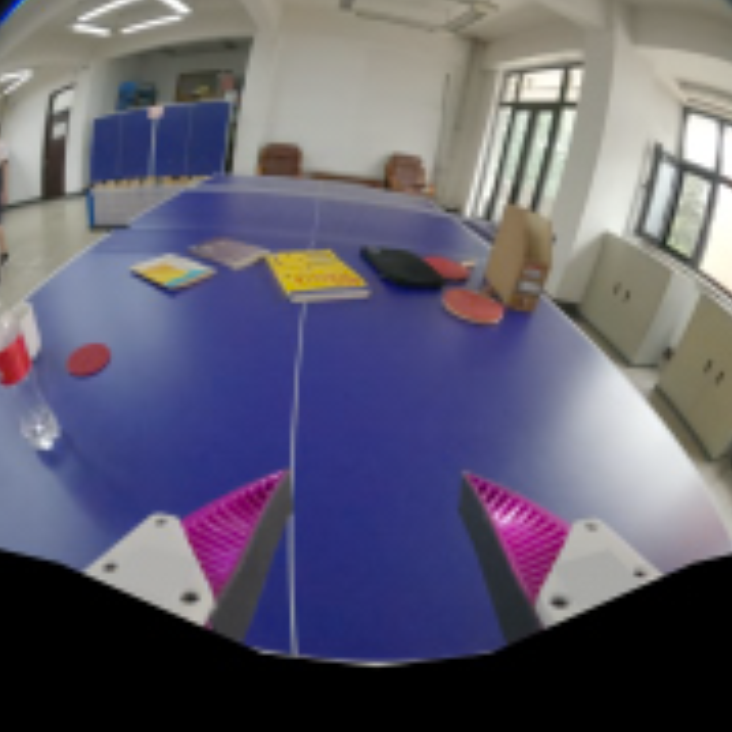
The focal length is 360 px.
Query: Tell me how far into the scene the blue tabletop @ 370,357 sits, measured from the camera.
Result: Around 0.617 m
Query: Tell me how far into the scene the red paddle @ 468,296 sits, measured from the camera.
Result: Around 0.905 m
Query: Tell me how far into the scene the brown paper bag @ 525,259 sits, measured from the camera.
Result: Around 0.843 m
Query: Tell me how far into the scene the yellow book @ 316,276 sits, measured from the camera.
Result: Around 0.829 m
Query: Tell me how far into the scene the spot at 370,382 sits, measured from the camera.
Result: Around 0.563 m
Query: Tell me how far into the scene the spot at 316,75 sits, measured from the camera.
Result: Around 4.563 m
